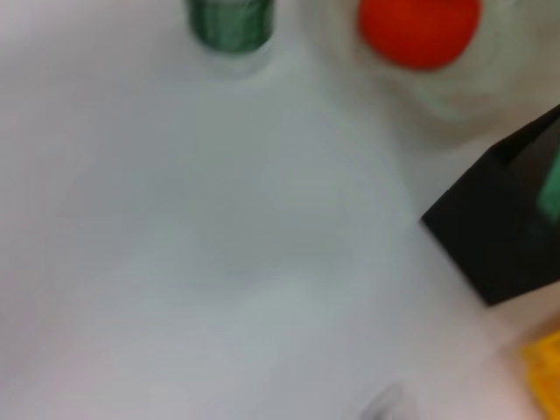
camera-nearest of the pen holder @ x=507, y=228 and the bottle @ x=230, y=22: the pen holder
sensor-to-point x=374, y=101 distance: 38 cm
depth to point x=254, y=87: 38 cm
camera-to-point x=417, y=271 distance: 34 cm
